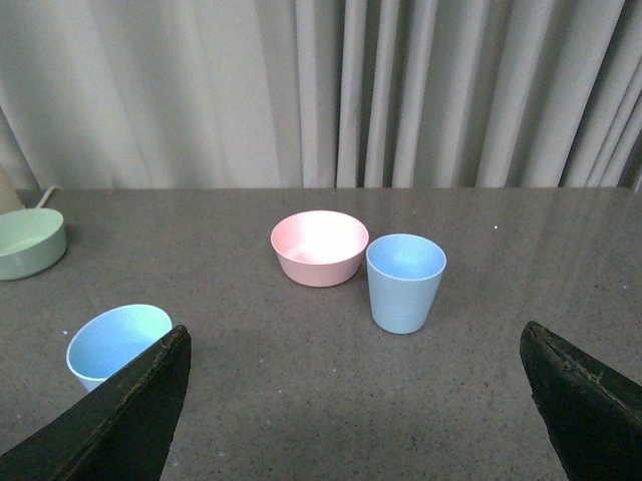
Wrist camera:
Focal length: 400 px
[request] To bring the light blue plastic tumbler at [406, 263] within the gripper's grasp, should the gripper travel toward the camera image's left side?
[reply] no
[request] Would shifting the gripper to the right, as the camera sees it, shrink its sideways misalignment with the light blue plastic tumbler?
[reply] yes
